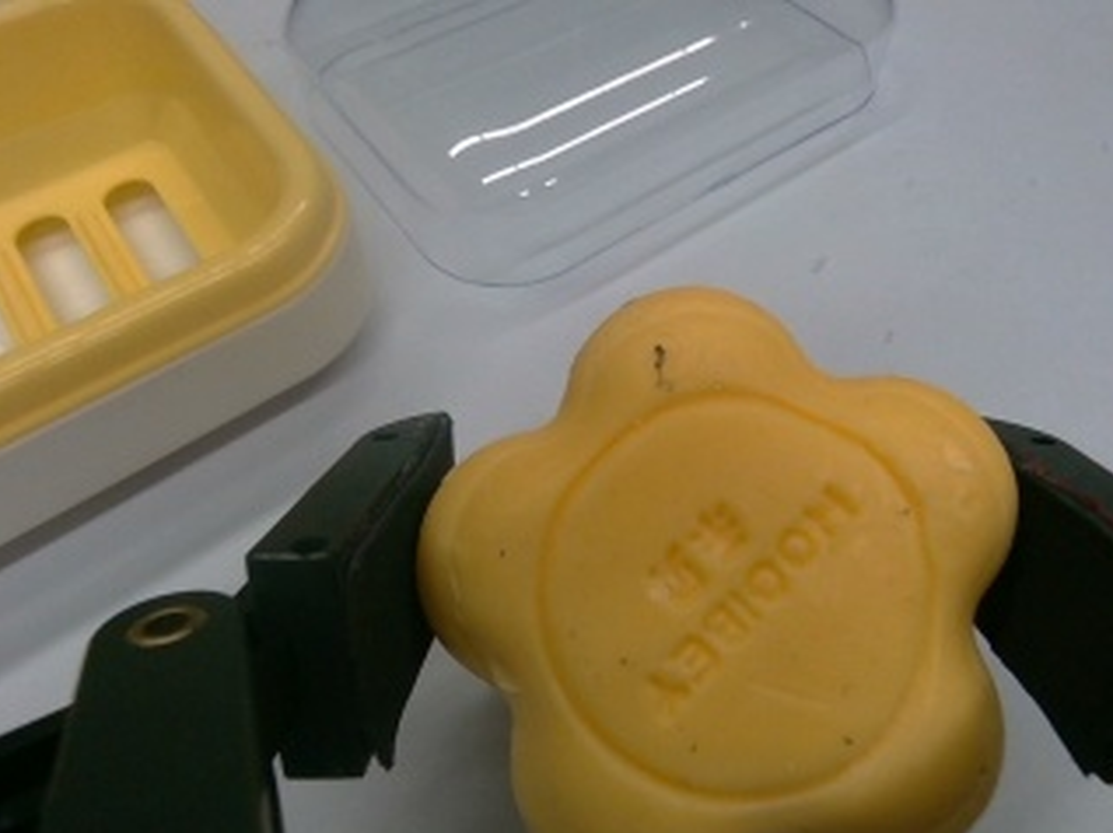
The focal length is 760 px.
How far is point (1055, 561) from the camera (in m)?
0.08
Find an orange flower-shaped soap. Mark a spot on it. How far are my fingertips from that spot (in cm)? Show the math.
Where the fingertips would meet: at (691, 470), depth ≈ 11.4 cm
Orange flower-shaped soap: at (712, 554), depth ≈ 6.7 cm
Ahead = object depth − fingertip depth = 6.7 − 11.4 = -4.7 cm
Right of the fingertips ≈ -0.2 cm
Down from the fingertips ≈ 0.4 cm
Straight-line distance = √(ahead² + right² + down²) = √((-4.7)² + (-0.2)² + 0.4²) = 4.7 cm
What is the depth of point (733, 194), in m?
0.17
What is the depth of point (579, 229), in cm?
16.7
